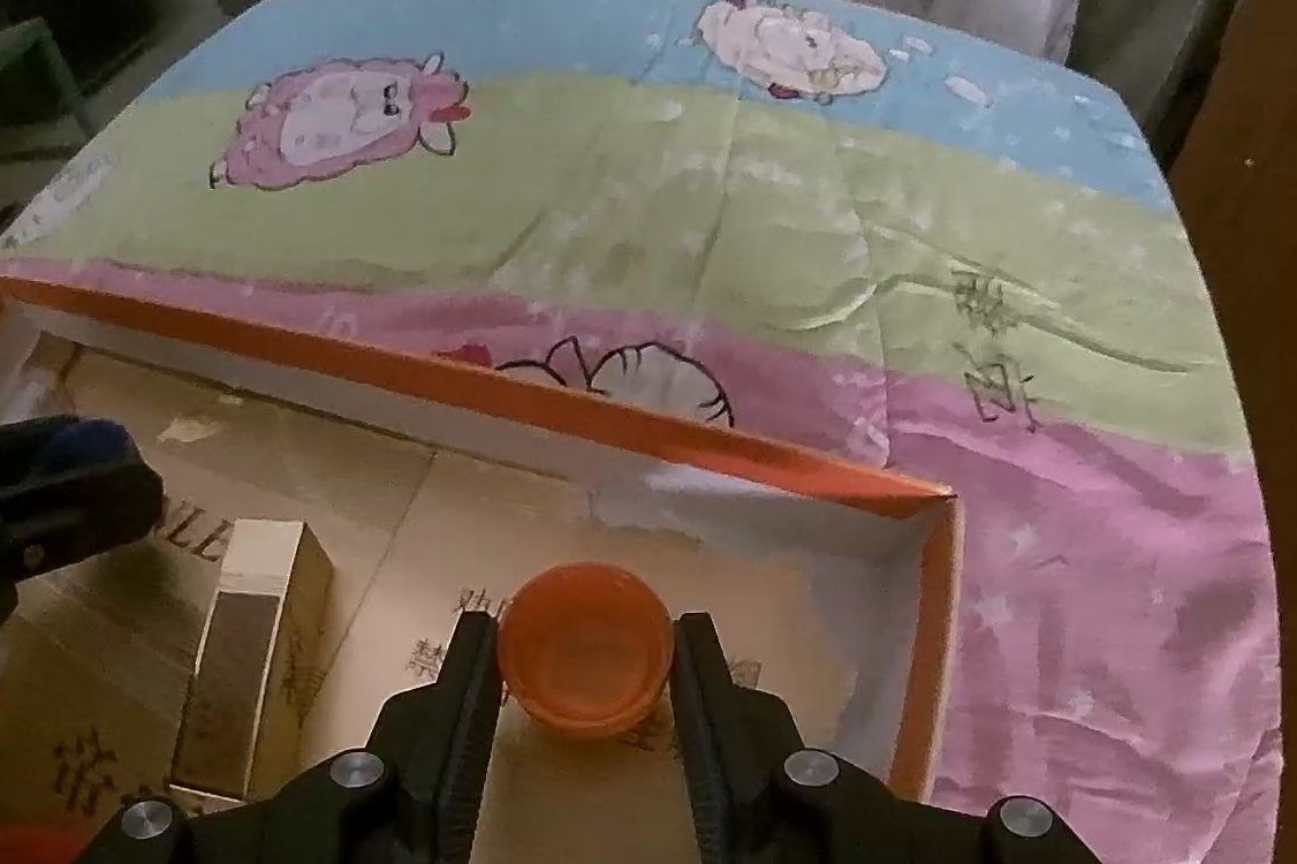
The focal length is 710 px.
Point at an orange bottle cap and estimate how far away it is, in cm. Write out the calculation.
Position in the image: (583, 666)
Edges: (585, 562), (585, 741)
Span in the image = 741 - 562 = 179 px
Physical span ≈ 3.0 cm
Distance = focal length · physical span / span in the image = 710 · 3.0 / 179 = 11.9 cm
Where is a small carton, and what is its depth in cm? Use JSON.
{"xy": [252, 652], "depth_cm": 12.0}
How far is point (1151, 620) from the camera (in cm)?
13.4
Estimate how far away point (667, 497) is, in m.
0.147
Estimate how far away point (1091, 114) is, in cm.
25.7
